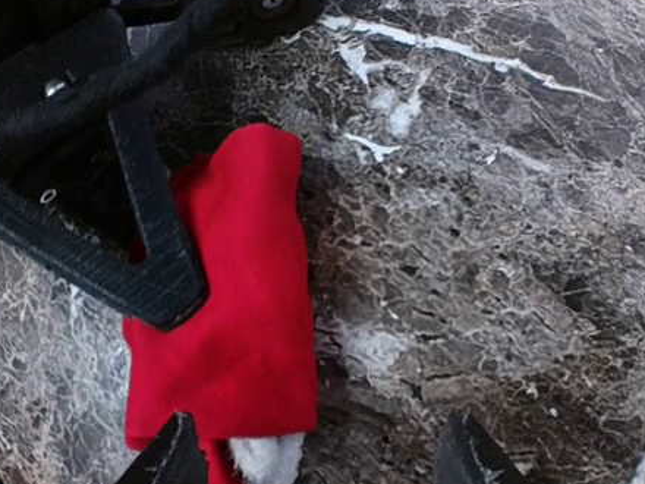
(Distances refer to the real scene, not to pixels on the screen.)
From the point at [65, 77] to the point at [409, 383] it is 12 cm.
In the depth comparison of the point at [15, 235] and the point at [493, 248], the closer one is the point at [15, 235].
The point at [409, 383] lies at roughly 13 cm from the camera.
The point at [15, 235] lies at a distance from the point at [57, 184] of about 3 cm.
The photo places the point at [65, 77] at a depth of 11 cm.
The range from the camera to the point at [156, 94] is 18 cm.
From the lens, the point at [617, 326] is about 13 cm away.
